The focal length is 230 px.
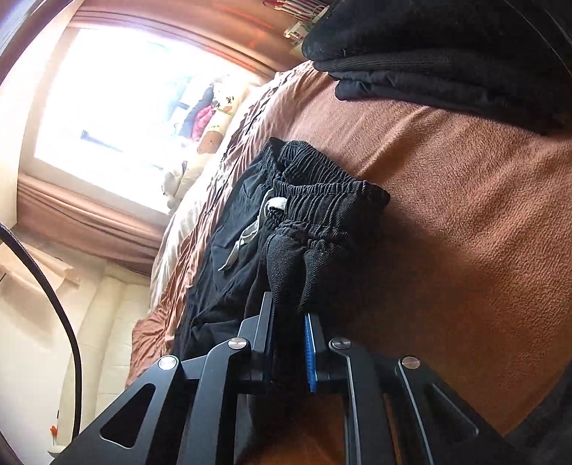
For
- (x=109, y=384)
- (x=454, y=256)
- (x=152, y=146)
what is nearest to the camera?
(x=454, y=256)

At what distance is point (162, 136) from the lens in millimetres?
1992

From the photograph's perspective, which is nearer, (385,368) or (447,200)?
(385,368)

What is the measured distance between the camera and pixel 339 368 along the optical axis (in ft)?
0.220

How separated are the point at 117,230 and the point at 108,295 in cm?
53.6

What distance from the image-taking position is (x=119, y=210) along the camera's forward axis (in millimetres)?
1459

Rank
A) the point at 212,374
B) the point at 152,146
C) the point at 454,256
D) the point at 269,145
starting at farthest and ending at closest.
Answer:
the point at 152,146
the point at 269,145
the point at 454,256
the point at 212,374

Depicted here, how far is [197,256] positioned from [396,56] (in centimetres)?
63.0

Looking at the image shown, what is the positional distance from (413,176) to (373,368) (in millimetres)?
127

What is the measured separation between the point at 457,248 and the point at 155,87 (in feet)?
8.355

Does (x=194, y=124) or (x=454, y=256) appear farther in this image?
(x=194, y=124)

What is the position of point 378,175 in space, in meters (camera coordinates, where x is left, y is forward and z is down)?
(-0.072, 0.172, -0.045)

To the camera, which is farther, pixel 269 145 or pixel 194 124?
pixel 194 124

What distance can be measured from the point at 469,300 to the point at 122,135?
270.6 cm

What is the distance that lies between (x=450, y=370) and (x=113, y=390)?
4.964 ft

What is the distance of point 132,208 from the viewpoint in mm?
1479

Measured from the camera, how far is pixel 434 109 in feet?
0.435

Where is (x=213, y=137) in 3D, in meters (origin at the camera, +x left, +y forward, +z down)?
(0.504, 1.505, -0.663)

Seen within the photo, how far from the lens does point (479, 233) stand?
90 millimetres

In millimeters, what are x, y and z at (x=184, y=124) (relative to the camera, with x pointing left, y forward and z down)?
(780, 1563, -836)

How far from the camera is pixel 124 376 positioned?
3.093 feet

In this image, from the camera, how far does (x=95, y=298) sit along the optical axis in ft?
4.314

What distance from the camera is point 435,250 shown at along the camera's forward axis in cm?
11.1
